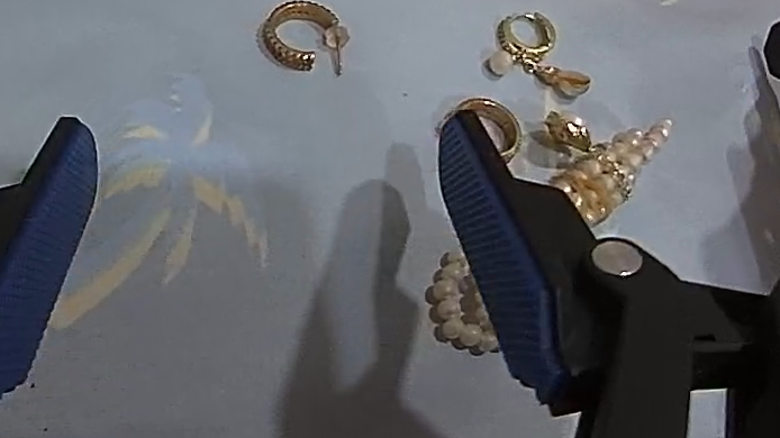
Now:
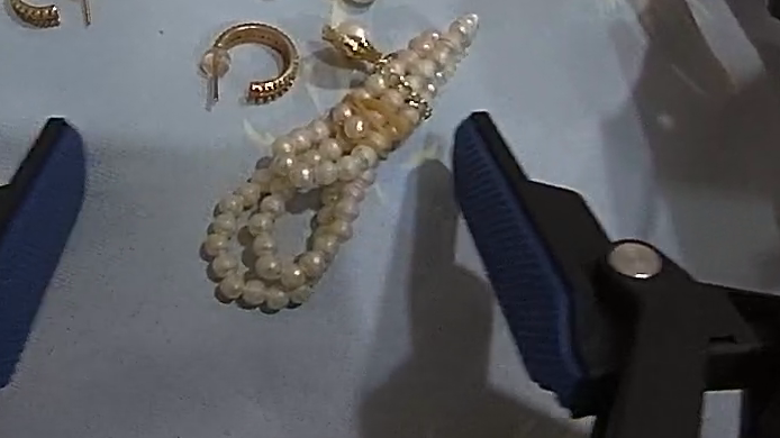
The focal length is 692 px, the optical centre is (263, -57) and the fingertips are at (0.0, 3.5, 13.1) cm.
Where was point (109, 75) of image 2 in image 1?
[357, 126]
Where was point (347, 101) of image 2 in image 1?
[564, 179]
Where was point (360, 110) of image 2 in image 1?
[579, 188]
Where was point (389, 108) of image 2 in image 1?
[603, 190]
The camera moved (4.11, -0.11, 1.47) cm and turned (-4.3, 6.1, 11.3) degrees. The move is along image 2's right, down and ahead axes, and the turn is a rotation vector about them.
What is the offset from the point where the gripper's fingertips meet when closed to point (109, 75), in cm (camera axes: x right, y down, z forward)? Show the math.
Match in image 1: (357, 126)
Lens distortion: small
Without the rotation = (357, 126) rotated by (4.3, -6.1, -11.3) degrees = (310, 56)
Shift in x = 310 − 109 = 201 px
Pixels from centre = 310 − 263 = 47 px
Depth = (focal length × move right − pixels from centre × move ahead) ÷ shift = (692 × 4.11 − 47 × 1.47) ÷ 201 = (2844.12 − 69.09) ÷ 201 = 2775.03 ÷ 201 = 13.8 cm
Right of the camera = (x − centre x) × depth ÷ focal length = (109 − 263) × 13.8 ÷ 692 = -3.1 cm
Down from the camera = (y − centre y) × depth ÷ focal length = (75 − (-57)) × 13.8 ÷ 692 = 2.6 cm
Offset = (right, down, depth) − fingertips = (-3.1, 2.6, 13.8) − (0.0, 3.5, 13.1) = (-3.1, -0.9, 0.7) cm
Would closing now pinch that exact spot? maybe
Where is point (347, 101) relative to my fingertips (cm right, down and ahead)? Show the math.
Match in image 1: (564, 179)
Lens distortion: too large to triangulate
Estimated depth ≈ 12.3 cm
Right of the camera = (x − centre x) × depth ÷ focal length = (347 − 263) × 12.3 ÷ 692 = 1.5 cm
Down from the camera = (y − centre y) × depth ÷ focal length = (101 − (-57)) × 12.3 ÷ 692 = 2.8 cm
Offset = (right, down, depth) − fingertips = (1.5, 2.8, 12.3) − (0.0, 3.5, 13.1) = (1.5, -0.7, -0.8) cm
Would closing now pinch that exact spot? yes
